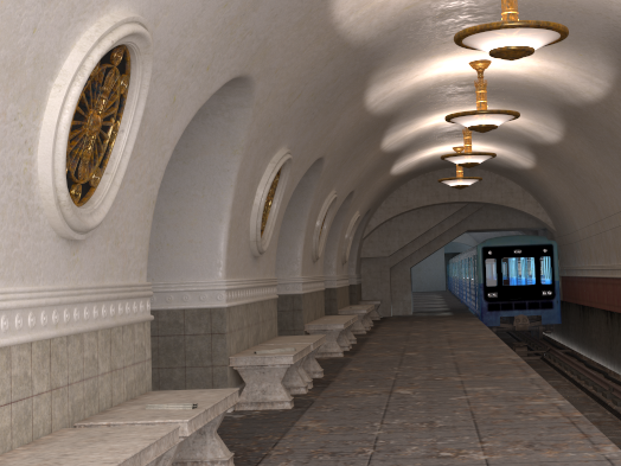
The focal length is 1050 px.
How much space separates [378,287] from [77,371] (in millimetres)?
24375

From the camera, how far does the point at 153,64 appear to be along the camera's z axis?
20.7 ft

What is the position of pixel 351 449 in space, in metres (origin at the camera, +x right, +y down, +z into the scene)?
(0.29, 1.52, 7.45)

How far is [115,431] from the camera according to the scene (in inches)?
209

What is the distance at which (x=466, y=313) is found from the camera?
1171 inches

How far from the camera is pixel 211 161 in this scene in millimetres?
9718

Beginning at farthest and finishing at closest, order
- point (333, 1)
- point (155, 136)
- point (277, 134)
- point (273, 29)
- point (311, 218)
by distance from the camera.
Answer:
point (311, 218) → point (277, 134) → point (333, 1) → point (273, 29) → point (155, 136)

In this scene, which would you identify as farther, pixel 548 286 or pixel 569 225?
pixel 548 286

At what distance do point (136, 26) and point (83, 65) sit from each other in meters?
0.49

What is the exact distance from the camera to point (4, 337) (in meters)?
4.82

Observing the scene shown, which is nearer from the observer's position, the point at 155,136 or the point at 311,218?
the point at 155,136

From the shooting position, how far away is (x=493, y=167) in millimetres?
26939

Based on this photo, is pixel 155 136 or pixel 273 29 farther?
pixel 273 29

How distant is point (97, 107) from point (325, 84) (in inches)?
229

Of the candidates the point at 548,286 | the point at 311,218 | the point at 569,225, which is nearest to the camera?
the point at 311,218

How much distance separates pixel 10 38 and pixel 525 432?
16.4 ft

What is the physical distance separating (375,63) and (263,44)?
12.9ft

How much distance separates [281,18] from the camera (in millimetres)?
8126

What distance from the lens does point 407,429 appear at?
8.26 meters

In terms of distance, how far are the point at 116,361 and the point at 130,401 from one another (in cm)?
30

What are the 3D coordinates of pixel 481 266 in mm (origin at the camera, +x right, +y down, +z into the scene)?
(4593, 891, 27955)

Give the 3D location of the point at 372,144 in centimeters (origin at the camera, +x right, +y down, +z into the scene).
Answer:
(105, -150, 1767)

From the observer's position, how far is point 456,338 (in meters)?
19.0
